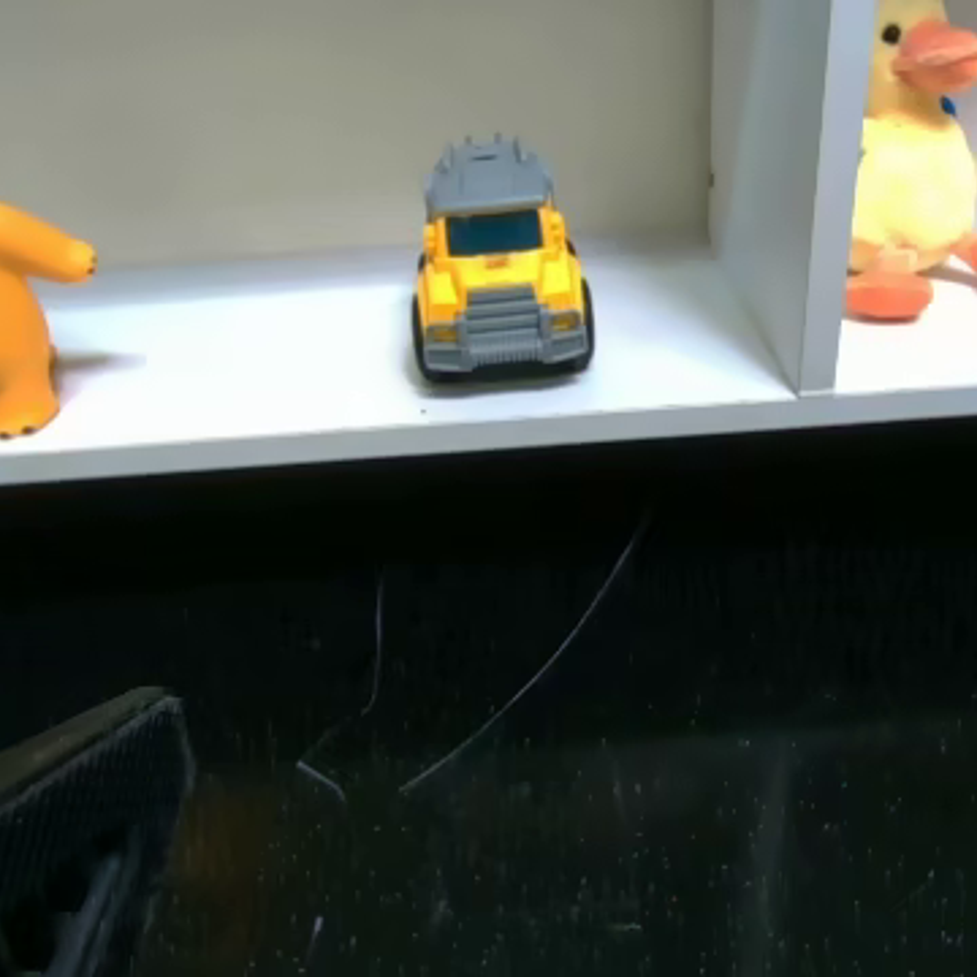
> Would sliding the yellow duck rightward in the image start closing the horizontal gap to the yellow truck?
no
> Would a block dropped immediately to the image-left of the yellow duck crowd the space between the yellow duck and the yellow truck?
yes
